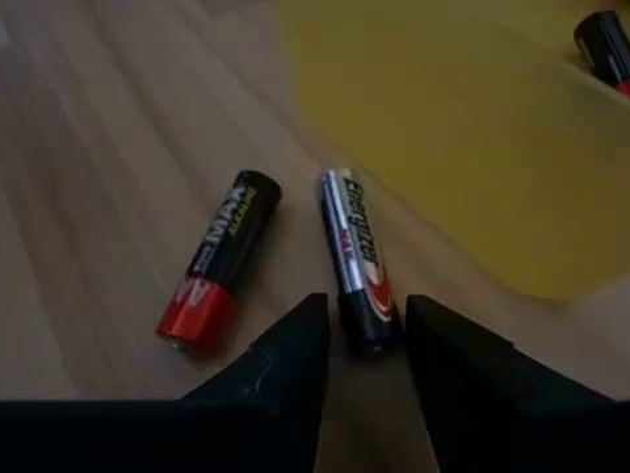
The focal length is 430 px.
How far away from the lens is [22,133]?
5.42 inches

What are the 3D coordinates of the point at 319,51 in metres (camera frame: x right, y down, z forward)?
(0.002, -0.067, 0.155)

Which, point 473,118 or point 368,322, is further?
point 473,118

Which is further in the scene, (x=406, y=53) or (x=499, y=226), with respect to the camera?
(x=406, y=53)

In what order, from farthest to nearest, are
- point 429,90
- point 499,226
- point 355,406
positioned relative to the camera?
point 429,90 → point 499,226 → point 355,406

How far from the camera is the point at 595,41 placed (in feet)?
0.47

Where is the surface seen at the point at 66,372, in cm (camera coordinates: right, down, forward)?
(-5.9, 3.2, 10.2)

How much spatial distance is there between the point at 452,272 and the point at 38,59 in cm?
16.0

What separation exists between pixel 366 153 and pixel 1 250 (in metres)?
0.11

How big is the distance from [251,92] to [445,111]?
6.6 centimetres

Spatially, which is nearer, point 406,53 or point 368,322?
point 368,322

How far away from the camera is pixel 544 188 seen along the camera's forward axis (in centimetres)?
12.5

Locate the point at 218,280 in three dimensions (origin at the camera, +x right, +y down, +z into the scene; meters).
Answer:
(-0.023, 0.011, 0.103)

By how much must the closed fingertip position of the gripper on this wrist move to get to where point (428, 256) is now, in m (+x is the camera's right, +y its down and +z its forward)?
(0.018, -0.013, 0.007)

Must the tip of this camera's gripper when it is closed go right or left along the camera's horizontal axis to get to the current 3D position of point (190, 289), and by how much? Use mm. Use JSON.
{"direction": "left", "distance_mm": 42}

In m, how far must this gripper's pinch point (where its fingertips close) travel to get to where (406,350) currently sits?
0.01

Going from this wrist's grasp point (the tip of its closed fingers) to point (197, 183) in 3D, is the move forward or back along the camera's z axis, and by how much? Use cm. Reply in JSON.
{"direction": "forward", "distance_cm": 1.9}

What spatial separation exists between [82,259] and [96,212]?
0.01m

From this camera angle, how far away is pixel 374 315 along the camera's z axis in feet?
0.32

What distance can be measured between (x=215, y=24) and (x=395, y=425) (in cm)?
15.2

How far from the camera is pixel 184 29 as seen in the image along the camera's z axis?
16.2cm

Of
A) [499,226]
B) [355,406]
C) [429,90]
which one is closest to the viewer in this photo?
[355,406]

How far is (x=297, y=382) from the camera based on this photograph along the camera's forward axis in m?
0.06

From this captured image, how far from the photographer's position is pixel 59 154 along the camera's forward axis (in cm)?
13.4

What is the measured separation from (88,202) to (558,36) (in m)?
0.17

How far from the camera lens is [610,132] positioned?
0.13 m

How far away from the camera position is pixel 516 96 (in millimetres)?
143
